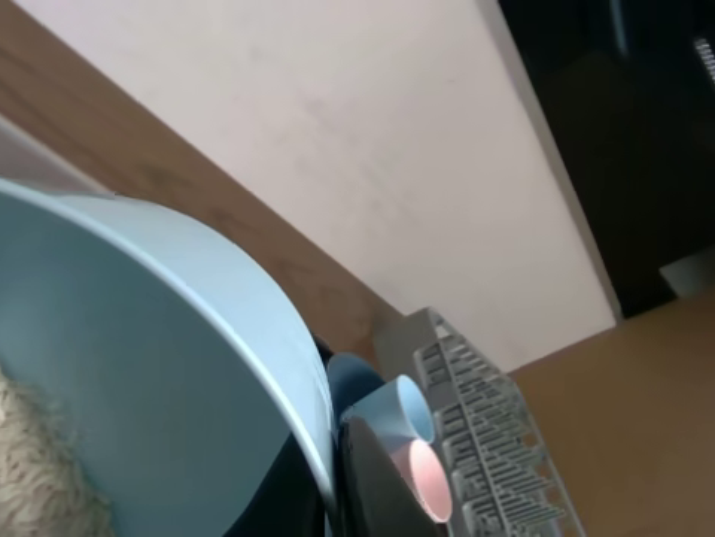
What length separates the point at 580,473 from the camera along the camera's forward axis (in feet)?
3.621

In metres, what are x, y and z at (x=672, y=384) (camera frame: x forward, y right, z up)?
(1.085, 0.687, -0.253)

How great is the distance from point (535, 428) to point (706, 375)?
1.254 feet

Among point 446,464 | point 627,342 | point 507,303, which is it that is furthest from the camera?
point 627,342

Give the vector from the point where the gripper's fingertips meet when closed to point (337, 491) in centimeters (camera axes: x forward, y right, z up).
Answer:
(-2.5, 0.3, 0.1)

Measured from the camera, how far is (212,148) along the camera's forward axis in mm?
582

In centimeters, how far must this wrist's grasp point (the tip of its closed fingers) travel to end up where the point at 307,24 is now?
49.5

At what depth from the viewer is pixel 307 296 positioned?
649mm

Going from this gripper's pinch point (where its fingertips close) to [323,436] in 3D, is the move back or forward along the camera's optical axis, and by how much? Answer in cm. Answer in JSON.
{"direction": "back", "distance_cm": 1.9}

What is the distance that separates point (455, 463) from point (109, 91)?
592 millimetres

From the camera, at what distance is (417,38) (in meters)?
0.538

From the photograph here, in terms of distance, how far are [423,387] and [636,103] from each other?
0.493 meters

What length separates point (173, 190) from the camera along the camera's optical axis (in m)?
0.500

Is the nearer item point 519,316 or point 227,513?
point 227,513

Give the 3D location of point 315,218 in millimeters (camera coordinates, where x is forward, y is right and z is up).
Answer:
(709, -64, 73)

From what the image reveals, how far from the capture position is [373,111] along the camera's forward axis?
1.949 ft

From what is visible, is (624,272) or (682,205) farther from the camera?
(624,272)

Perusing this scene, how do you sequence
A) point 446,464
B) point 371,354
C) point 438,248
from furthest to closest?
1. point 438,248
2. point 371,354
3. point 446,464

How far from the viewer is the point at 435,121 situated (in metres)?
0.628

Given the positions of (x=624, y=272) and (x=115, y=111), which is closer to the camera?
(x=115, y=111)

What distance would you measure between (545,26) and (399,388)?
0.445m

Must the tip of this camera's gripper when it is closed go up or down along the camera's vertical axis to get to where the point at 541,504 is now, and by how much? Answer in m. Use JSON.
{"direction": "down", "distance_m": 0.395}

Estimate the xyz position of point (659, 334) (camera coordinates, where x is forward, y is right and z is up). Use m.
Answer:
(1.137, 0.689, -0.152)

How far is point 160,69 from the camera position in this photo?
1.616 feet

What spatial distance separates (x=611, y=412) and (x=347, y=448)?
1.230 m

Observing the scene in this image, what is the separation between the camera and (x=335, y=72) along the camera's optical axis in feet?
1.787

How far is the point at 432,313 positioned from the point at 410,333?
51 mm
